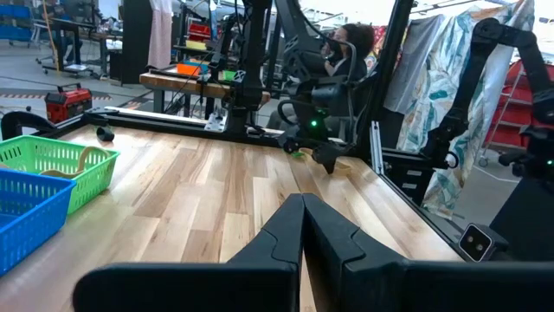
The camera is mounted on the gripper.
* **end effector to the blue basket at [35, 195] axial:** 20 centimeters.
* **the blue basket at [35, 195] sideways correction:** Left 30 centimeters.
